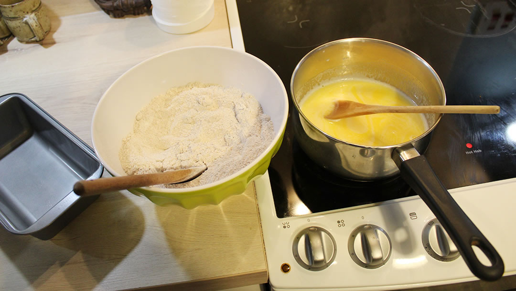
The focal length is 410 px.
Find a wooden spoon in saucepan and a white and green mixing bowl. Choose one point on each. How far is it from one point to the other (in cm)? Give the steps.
Wooden spoon in saucepan: at (372, 109), depth ≈ 50.2 cm
White and green mixing bowl: at (182, 74), depth ≈ 54.4 cm
Gap across the image ≈ 24.3 cm
Depth gap = 54.4 − 50.2 = 4.2 cm
Straight-line distance = √(gap across the image² + depth gap²) = √(24.3² + 4.2²) = 24.7 cm
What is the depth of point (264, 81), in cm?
50.5
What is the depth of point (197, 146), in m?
0.466
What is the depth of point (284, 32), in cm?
67.3
